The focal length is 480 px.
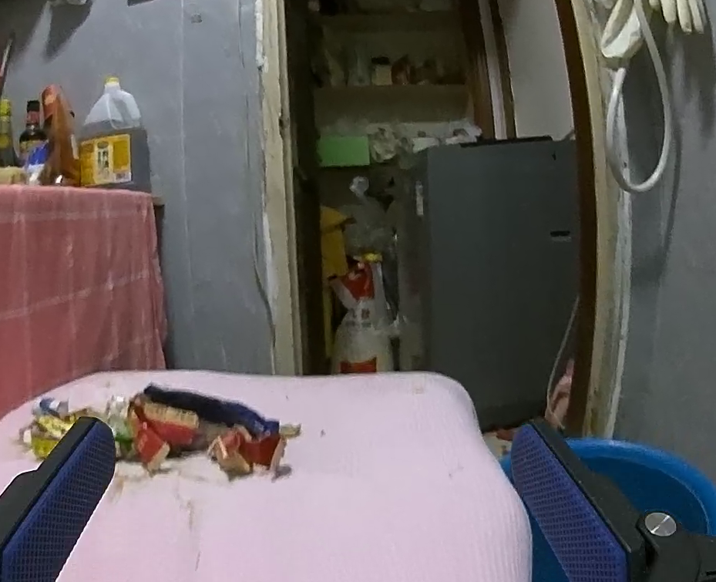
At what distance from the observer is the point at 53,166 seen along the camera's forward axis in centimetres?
72.2

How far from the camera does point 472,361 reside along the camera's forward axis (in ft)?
4.365

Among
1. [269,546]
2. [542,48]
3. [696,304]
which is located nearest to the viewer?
[269,546]

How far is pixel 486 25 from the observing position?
191.0cm

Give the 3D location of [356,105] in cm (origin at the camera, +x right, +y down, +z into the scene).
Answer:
(0.5, -85.6, 208.8)

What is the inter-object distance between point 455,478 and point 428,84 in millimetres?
2097

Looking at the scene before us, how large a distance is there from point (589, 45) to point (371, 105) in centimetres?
135.7

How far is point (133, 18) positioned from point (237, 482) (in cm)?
97.0

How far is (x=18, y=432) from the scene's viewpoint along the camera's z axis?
13.32 inches

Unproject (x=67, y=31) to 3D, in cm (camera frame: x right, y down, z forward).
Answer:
(-64.3, -59.4, 80.8)

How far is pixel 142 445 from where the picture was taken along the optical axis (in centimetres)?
29.8

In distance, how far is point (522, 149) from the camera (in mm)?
1246

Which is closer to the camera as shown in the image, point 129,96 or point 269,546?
point 269,546

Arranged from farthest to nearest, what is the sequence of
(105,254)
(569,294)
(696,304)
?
(569,294) > (696,304) > (105,254)

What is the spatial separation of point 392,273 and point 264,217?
1.053 metres

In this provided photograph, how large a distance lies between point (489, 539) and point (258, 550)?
0.130 meters

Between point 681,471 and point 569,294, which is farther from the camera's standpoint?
point 569,294

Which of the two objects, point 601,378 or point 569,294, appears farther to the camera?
point 569,294

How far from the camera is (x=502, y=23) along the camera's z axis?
5.909 feet

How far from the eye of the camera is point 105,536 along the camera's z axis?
0.221 m

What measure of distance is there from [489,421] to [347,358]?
0.662 meters

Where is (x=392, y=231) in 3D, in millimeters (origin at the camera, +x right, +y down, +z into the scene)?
(139, -235, 1879)

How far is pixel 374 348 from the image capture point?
1.858m
